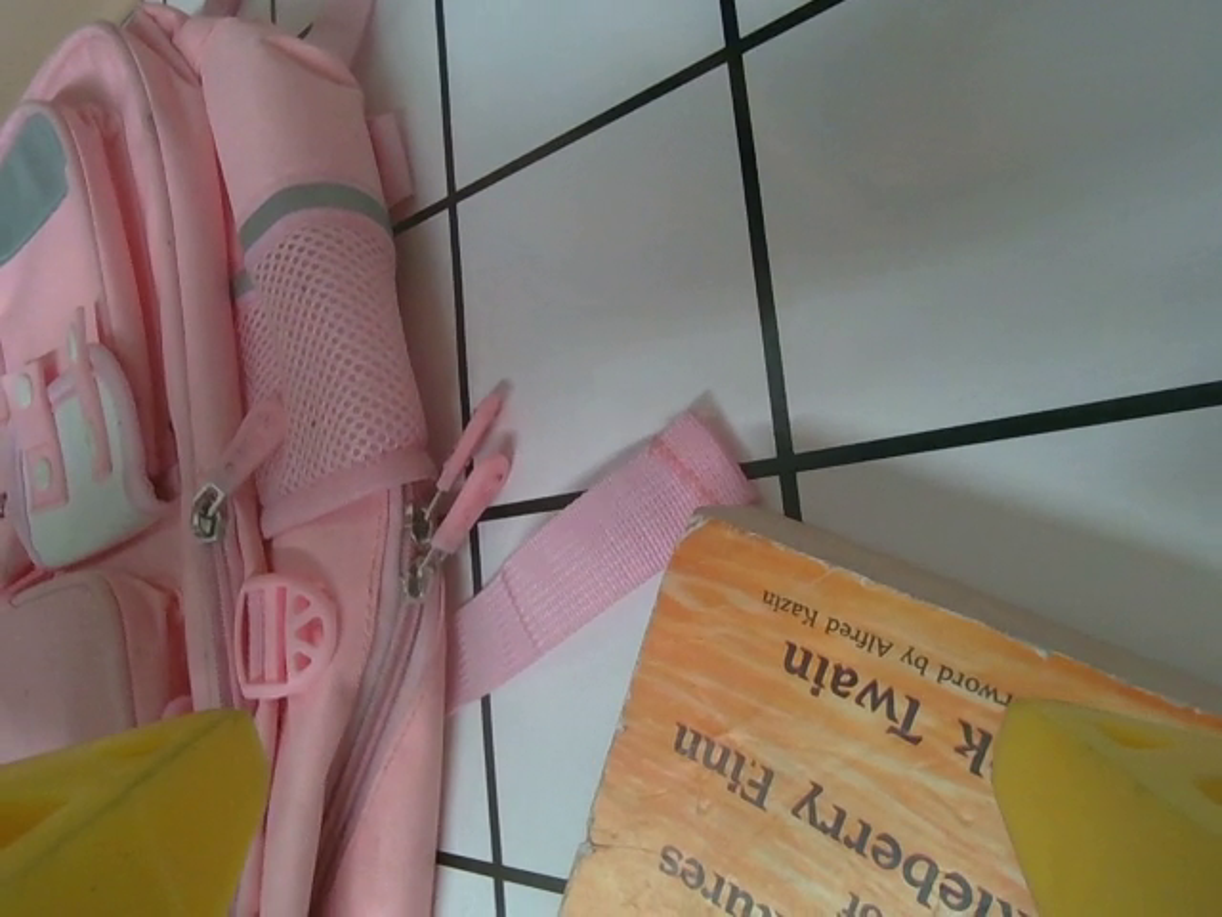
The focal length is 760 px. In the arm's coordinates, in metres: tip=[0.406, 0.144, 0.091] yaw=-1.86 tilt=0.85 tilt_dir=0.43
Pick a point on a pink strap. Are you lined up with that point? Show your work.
Pink strap: at (573, 554)
Going straight down, the gripper lands at: (804, 689)
Gap right in the picture ~ -0.073 m
Gap up in the picture ~ 0.026 m
Picture right, in the arm's axes = (cos(yaw), sin(yaw)) = (cos(-1.86), sin(-1.86)) = (-0.285, -0.958)
Picture up, in the arm's axes = (-sin(yaw), cos(yaw)) = (0.958, -0.285)
Move = gap right * picture right + gap up * picture up = -0.073 * (-0.285, -0.958) + 0.026 * (0.958, -0.285) = (0.046, 0.063) m
Goal = tip + move = (0.406, 0.144) + (0.046, 0.063) = (0.452, 0.207) m
Length of the move = sqrt(0.046**2 + 0.063**2) = 0.078 m
Lined up (within 0.02 m)? 0.078 >= 0.02, so no
